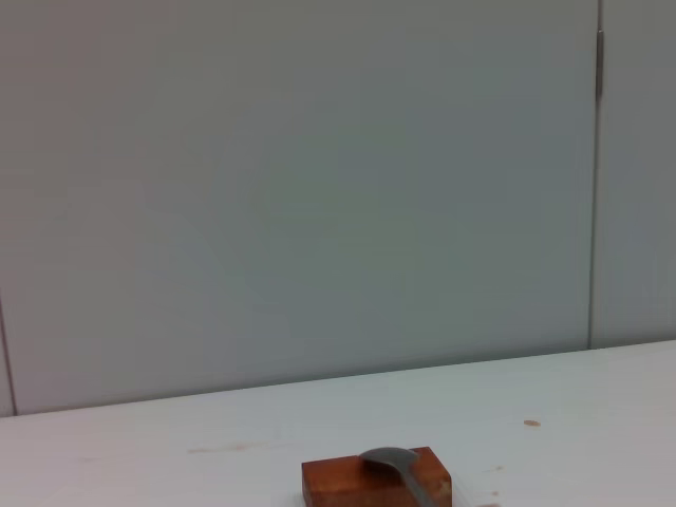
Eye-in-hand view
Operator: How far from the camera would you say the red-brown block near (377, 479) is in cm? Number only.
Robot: 27.9
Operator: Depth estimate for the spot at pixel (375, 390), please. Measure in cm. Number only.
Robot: 42.0
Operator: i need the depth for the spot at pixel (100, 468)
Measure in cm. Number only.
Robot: 33.7
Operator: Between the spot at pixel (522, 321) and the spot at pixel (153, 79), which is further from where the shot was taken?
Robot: spot at pixel (522, 321)
